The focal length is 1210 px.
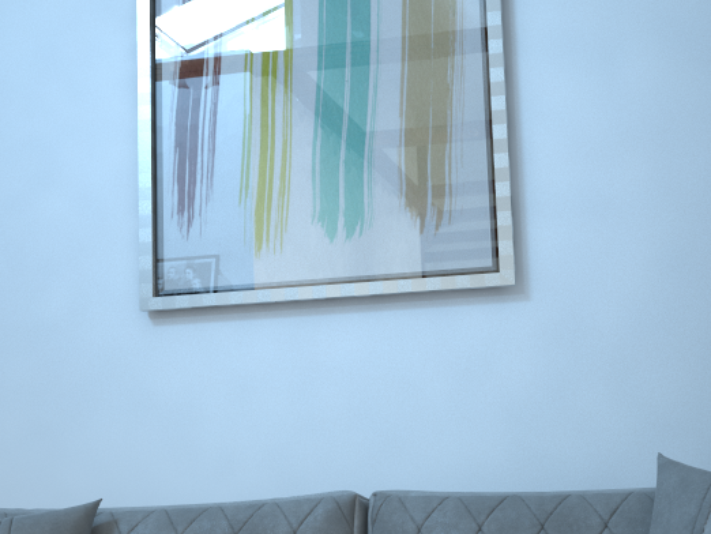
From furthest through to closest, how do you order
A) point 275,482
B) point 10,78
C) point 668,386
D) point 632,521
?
point 10,78, point 275,482, point 668,386, point 632,521

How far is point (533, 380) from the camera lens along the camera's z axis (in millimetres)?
2874

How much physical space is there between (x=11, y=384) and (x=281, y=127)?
981 millimetres

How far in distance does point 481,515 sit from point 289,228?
1.06m

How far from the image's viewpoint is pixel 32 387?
321 centimetres

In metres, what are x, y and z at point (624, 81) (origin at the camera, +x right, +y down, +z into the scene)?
(0.66, -0.45, 2.92)

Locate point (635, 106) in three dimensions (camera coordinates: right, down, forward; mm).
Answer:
(681, -390, 2908)

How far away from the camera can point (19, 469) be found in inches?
125

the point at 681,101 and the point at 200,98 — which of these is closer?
the point at 681,101

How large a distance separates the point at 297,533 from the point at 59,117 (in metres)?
1.51

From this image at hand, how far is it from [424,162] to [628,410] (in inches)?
30.8

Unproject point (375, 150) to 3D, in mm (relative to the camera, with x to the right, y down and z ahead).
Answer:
(51, -291, 3027)

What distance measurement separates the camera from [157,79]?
3.21 meters

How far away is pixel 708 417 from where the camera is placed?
2755 millimetres

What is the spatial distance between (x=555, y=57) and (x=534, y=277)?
55 cm

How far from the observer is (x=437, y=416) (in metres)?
2.92

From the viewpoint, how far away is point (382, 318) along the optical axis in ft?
9.82

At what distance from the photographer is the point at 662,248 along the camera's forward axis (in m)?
2.84

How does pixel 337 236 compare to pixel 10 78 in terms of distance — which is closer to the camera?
pixel 337 236

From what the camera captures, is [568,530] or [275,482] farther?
[275,482]

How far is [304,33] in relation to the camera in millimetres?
3123

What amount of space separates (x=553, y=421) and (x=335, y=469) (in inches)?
21.6

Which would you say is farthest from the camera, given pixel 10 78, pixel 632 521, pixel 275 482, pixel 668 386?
pixel 10 78
